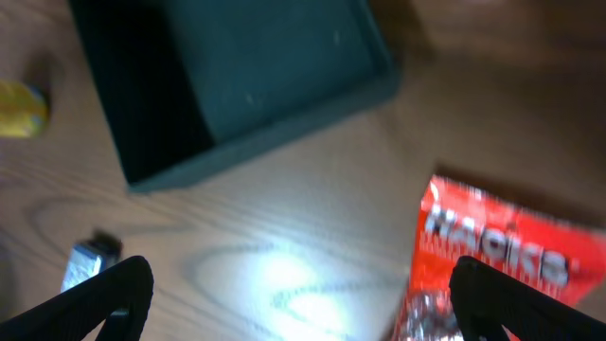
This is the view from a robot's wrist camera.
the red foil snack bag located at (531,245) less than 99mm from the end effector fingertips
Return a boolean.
false
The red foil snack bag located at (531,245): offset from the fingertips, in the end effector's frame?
right 152mm, down 58mm, forward 91mm
